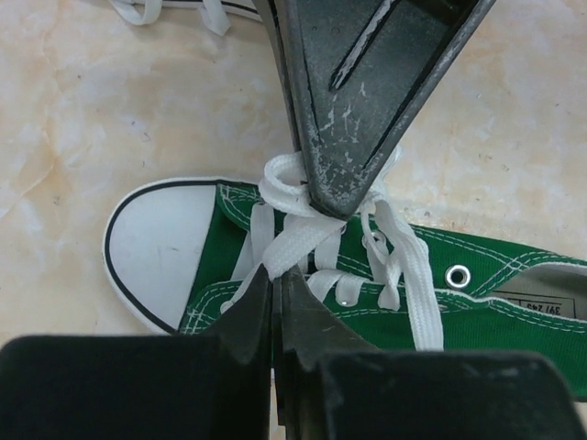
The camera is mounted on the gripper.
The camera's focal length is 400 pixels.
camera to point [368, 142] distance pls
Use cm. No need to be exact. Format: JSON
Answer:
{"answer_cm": 11}
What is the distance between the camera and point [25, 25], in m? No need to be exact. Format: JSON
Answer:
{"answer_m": 0.27}
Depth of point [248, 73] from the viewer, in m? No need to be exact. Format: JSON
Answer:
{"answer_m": 0.26}
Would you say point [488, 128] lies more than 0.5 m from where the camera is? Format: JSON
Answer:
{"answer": false}
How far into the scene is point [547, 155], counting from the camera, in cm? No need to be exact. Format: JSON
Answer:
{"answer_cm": 24}
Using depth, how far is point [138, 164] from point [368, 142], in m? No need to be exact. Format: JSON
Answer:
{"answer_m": 0.17}
